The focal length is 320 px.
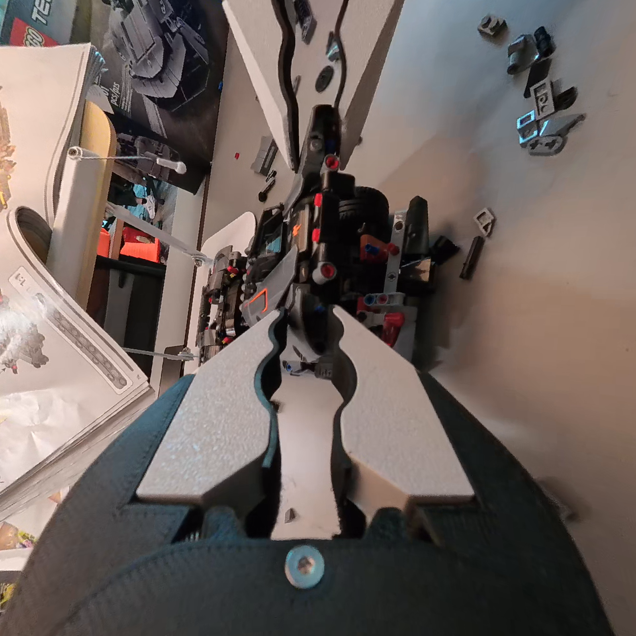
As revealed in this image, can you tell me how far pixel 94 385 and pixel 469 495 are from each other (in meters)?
0.27

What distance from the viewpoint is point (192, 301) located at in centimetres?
50.7

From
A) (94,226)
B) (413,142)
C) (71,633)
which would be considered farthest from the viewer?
(94,226)

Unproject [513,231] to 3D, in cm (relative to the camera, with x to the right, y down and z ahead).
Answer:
(10.2, -4.4, 17.5)

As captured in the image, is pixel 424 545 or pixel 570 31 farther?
pixel 570 31

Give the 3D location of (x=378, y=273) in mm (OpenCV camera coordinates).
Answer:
(36, -25, 196)

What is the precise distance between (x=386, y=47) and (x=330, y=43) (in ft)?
0.83

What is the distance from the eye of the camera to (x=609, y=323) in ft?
0.45

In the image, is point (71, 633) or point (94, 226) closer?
point (71, 633)

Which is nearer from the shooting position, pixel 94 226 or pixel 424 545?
pixel 424 545

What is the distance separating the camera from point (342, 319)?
0.12m

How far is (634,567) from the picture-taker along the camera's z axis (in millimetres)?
115

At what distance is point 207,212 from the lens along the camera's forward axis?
1.725 feet

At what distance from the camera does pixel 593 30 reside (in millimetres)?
170

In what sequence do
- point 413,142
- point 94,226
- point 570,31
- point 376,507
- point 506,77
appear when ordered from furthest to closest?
point 94,226
point 413,142
point 506,77
point 570,31
point 376,507

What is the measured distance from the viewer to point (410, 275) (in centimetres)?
18.5

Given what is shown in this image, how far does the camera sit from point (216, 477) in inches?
2.46

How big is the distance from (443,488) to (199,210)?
0.59 m

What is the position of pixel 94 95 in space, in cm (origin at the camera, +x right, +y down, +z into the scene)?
(-24.7, -24.2, 36.6)

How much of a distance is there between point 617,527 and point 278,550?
0.15m

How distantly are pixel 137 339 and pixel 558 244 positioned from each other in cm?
138.3

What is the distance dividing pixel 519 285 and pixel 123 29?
626 mm

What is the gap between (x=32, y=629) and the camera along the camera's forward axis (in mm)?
41
